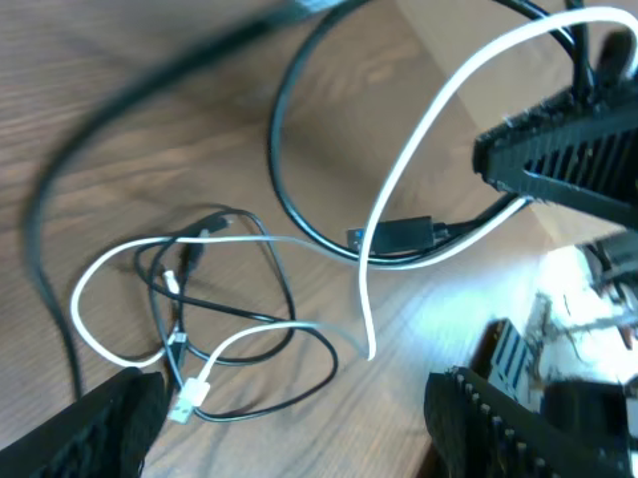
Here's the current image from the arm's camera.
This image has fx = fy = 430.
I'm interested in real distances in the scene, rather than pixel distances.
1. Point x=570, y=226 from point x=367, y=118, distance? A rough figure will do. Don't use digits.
fifty-two centimetres
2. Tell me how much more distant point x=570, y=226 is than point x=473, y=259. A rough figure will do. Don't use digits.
twenty-one centimetres
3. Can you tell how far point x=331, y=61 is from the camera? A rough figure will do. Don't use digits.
sixty-one centimetres
